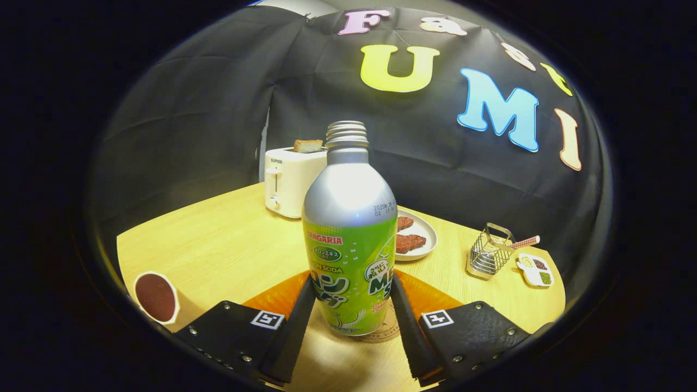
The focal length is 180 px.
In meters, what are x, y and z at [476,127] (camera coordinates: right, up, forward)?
(0.401, 0.283, 0.430)

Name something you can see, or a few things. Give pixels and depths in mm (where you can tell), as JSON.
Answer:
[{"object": "creased black cloth wall", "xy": [207, 109]}, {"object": "pale yellow wooden table", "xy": [229, 245], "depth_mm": 285}]

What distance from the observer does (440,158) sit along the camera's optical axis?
528mm

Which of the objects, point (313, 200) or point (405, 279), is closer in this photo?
point (313, 200)

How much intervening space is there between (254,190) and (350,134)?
0.550 meters

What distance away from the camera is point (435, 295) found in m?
0.094

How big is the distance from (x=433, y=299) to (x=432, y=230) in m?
0.309

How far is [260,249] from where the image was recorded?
291mm

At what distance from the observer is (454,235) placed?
40.6 centimetres

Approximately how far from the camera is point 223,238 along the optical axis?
0.987 ft

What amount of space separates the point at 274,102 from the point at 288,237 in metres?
0.902

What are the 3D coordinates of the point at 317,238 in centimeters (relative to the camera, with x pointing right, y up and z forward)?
(-2.0, -2.3, 9.7)

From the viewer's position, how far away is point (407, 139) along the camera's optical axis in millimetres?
563

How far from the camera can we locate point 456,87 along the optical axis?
1.328 feet

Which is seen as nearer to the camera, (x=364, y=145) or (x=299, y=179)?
(x=364, y=145)

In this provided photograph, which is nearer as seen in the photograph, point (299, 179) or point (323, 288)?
point (323, 288)

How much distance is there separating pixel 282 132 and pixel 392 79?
61.3cm

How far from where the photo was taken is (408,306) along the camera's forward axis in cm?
8.7
